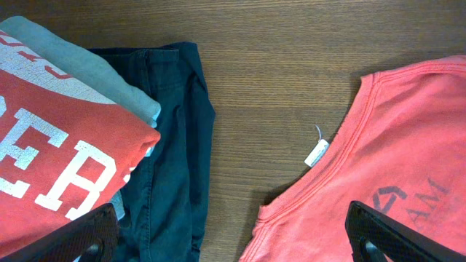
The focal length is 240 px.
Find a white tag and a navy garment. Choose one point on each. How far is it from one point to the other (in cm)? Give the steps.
White tag: at (319, 150), depth ≈ 26.2 cm
Navy garment: at (165, 190), depth ≈ 23.2 cm
Difference across the image ≈ 16.6 cm
Depth difference = 26.2 − 23.2 = 3.0 cm
Total distance = √(difference across the image² + depth difference²) = √(16.6² + 3.0²) = 16.9 cm
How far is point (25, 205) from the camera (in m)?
0.159
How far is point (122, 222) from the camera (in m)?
0.231
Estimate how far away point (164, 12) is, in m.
0.289
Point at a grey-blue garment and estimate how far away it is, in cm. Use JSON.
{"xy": [70, 57], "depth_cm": 20.9}
